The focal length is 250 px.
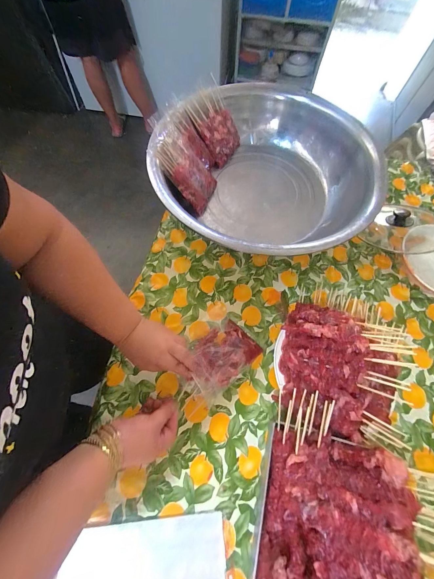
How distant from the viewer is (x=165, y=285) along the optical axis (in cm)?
62.7

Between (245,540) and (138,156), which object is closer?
(245,540)

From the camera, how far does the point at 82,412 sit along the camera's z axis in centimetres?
75.5

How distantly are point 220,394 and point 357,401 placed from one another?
0.252m

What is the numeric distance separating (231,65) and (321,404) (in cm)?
213.7

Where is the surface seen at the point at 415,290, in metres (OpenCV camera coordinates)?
(0.507, -0.007, 0.644)

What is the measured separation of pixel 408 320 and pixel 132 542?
703mm

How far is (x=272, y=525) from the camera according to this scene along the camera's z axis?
0.468 metres

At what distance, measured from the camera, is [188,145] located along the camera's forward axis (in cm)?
68.0

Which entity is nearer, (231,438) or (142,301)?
(231,438)

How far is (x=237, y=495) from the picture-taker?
503mm

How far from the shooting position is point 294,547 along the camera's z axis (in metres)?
0.463

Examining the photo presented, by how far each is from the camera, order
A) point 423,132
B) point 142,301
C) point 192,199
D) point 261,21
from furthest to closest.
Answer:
point 261,21, point 423,132, point 192,199, point 142,301

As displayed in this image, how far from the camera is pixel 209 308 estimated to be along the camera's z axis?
618 mm

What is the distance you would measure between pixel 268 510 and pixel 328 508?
9.6 centimetres

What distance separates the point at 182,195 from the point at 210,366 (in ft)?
1.454

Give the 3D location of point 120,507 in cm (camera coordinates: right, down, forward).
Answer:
(-16.6, 36.1, 49.2)

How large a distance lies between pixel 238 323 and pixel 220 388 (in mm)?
143

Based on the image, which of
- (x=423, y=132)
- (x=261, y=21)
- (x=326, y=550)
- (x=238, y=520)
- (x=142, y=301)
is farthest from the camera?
(x=261, y=21)

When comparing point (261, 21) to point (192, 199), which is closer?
point (192, 199)

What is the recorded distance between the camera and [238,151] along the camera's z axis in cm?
78.5

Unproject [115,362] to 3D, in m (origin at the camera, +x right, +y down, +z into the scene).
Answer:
(-0.219, 0.147, 0.569)

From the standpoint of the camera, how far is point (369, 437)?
1.678ft
